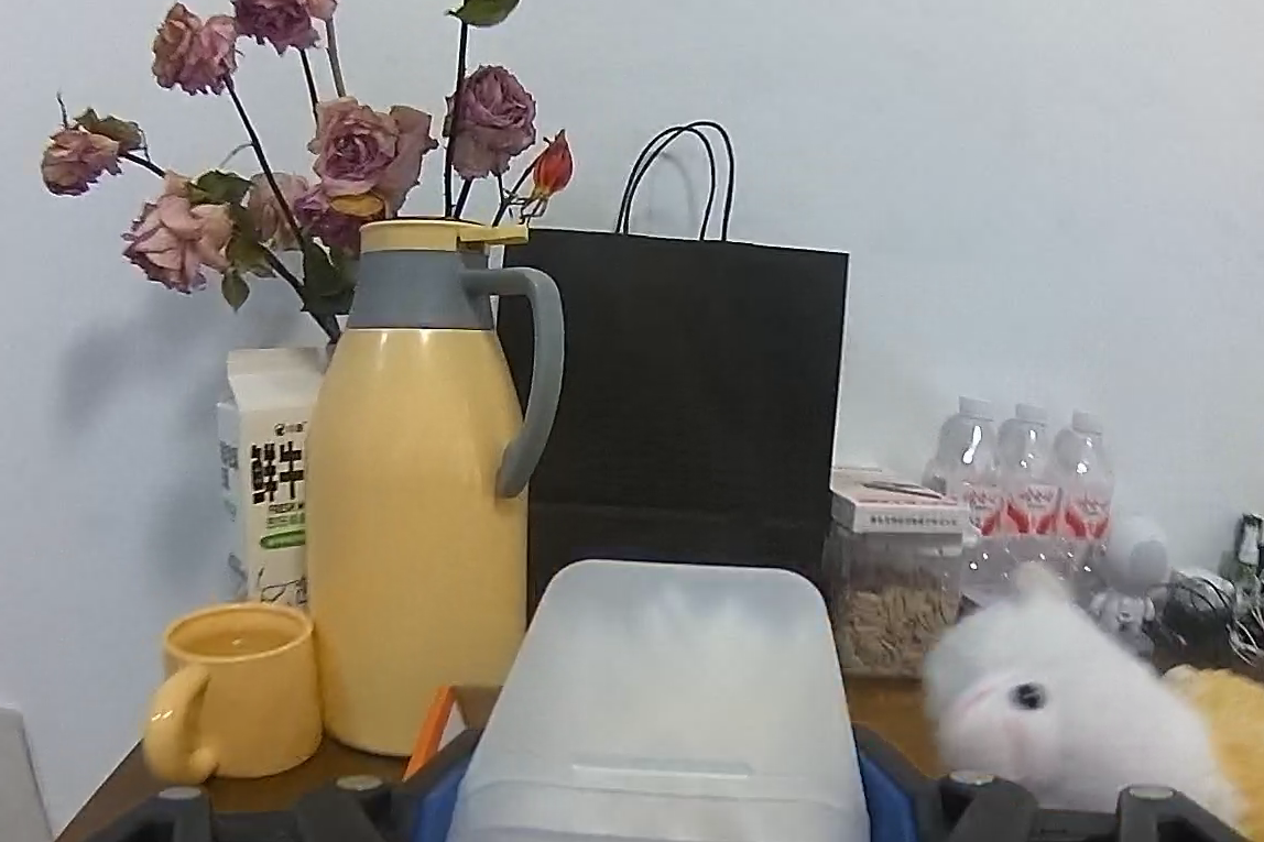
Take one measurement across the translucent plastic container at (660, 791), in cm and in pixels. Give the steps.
True span ≈ 5.7 cm
Opposite edges: (470, 765), (857, 776)
Span in pixels = √((857 - 470)² + (776 - 765)²) = 387 px
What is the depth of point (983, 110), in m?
0.659
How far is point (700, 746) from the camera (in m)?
0.118
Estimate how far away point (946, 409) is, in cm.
72.5
